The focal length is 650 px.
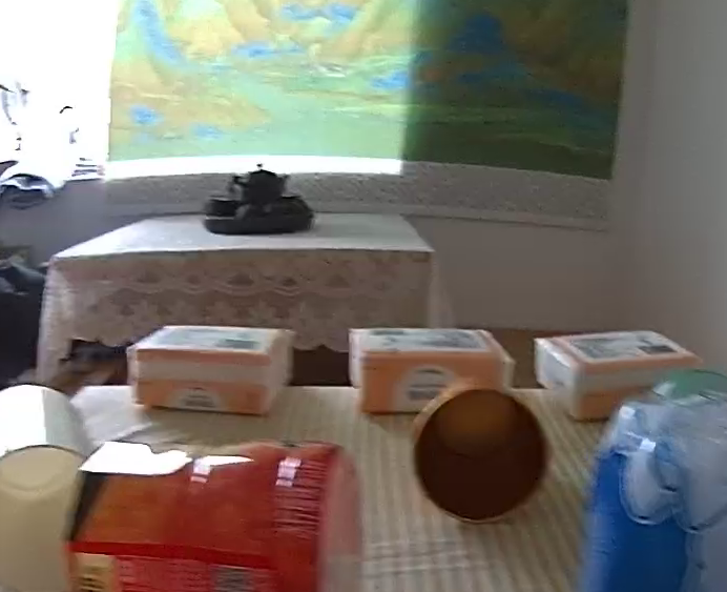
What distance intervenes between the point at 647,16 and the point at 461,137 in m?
0.689

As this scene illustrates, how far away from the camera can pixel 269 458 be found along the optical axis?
0.213 metres

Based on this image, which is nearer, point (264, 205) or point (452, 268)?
point (264, 205)

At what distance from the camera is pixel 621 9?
167.8 cm

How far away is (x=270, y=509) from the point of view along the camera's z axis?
194mm

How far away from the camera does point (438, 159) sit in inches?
70.06

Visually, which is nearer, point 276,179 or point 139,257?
point 139,257

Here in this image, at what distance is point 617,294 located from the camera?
188.9 centimetres

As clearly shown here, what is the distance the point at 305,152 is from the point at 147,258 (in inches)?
29.66

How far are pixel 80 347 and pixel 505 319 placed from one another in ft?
3.998

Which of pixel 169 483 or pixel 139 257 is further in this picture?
pixel 139 257

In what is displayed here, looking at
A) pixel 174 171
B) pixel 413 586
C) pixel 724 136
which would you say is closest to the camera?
pixel 413 586

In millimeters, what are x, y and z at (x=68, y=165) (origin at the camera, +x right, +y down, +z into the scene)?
(-903, -427, 1820)

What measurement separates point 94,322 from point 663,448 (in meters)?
1.154

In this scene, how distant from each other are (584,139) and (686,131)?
0.318 m

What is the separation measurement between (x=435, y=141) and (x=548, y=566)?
1.593 m

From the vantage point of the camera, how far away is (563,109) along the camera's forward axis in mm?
1752

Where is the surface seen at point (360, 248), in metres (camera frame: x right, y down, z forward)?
(-0.005, -0.083, 1.139)

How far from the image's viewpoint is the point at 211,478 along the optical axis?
0.207m

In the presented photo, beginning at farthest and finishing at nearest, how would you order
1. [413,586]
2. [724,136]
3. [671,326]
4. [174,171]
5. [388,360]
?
[174,171] → [671,326] → [724,136] → [388,360] → [413,586]

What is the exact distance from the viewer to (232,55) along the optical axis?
5.547 ft

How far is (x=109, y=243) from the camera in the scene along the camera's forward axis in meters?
1.229

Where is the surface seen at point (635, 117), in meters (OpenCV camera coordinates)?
(0.775, -0.558, 1.756)
